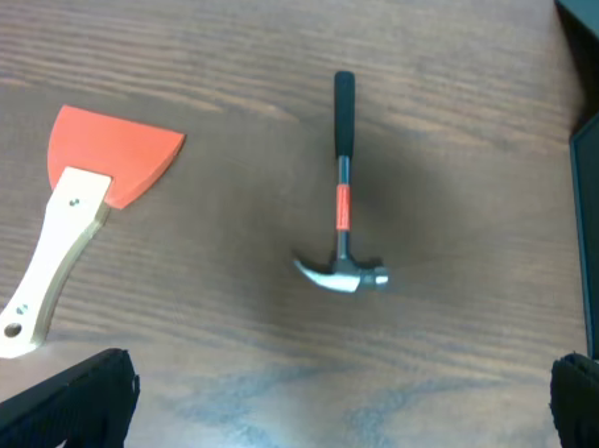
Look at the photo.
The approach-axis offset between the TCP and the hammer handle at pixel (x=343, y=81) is 30 cm.
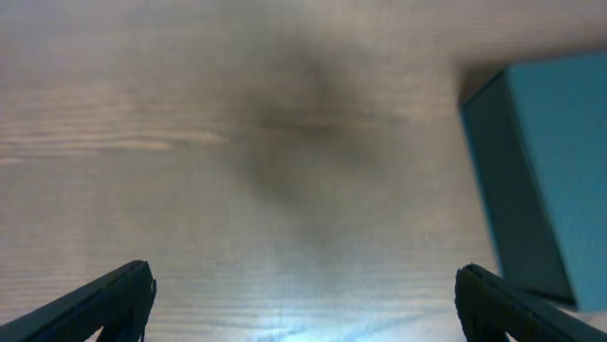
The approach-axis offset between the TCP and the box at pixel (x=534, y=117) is 15 cm.
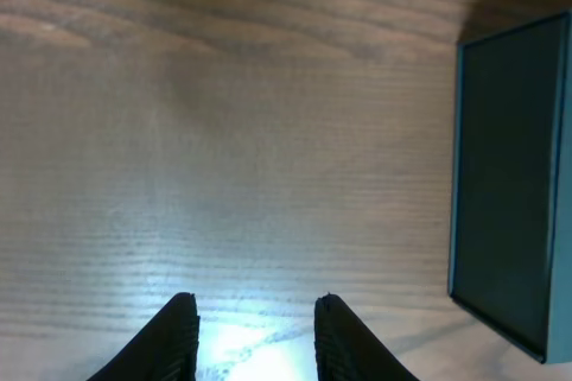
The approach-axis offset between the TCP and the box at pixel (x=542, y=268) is 9 cm.
